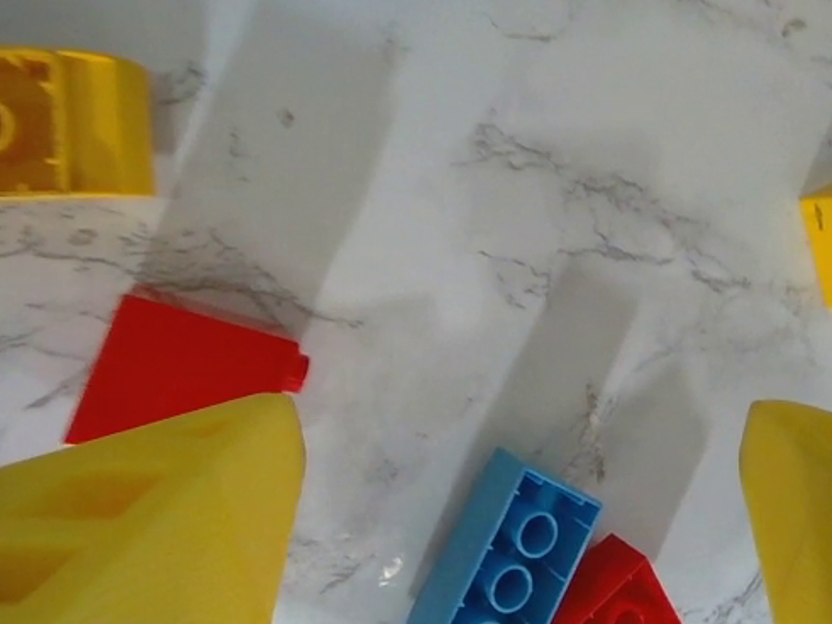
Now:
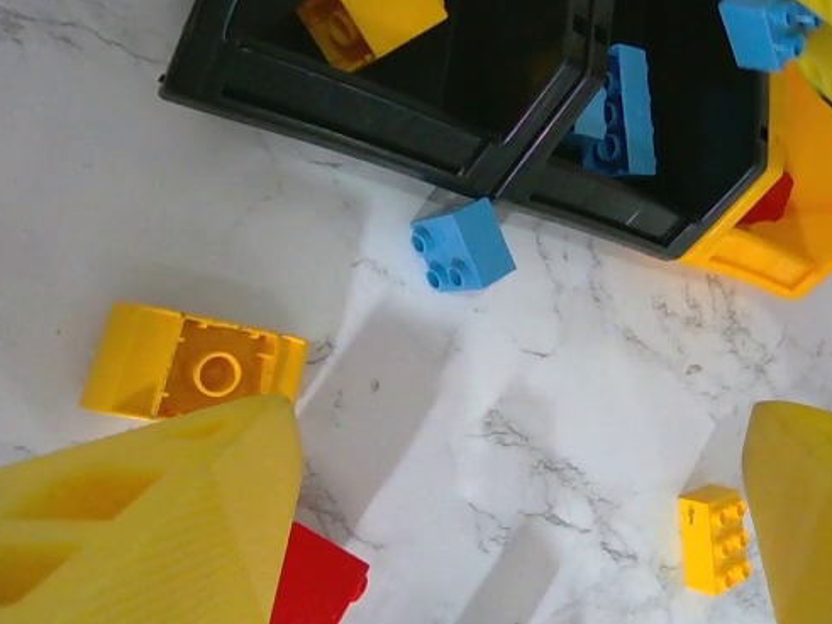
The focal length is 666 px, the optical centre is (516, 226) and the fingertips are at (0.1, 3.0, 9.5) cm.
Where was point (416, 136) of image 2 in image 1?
out of view
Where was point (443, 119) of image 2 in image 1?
out of view
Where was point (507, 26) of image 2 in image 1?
out of view
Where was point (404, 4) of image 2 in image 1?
out of view
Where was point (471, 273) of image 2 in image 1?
out of view
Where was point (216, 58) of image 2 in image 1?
out of view
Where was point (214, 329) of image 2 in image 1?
out of view
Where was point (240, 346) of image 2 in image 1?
[11, 84]
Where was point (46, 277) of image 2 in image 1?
out of view
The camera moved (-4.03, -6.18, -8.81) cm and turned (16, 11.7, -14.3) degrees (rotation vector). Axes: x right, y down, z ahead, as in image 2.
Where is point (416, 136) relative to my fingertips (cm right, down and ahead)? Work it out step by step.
Match in image 1: out of view, so can't triangulate
Depth ≈ 23.7 cm
Right of the camera = (x − centre x) × depth / focal length = (416 − 516) × 23.7 / 666 = -3.6 cm
Down from the camera = (y − centre y) × depth / focal length = (136 − 226) × 23.7 / 666 = -3.2 cm
From the fingertips = (right, down, depth) − fingertips = (-3.6, -3.2, 23.7) − (0.1, 3.0, 9.5) = (-3.7, -6.2, 14.2) cm
Would closing now pinch that exact spot? no
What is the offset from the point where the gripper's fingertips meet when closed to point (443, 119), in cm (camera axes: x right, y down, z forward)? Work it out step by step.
Match in image 1: out of view, so can't triangulate
Depth ≈ 23.7 cm
Right of the camera = (x − centre x) × depth / focal length = (443 − 516) × 23.7 / 666 = -2.6 cm
Down from the camera = (y − centre y) × depth / focal length = (119 − 226) × 23.7 / 666 = -3.8 cm
From the fingertips = (right, down, depth) − fingertips = (-2.6, -3.8, 23.7) − (0.1, 3.0, 9.5) = (-2.7, -6.8, 14.2) cm
Would closing now pinch that exact spot? no
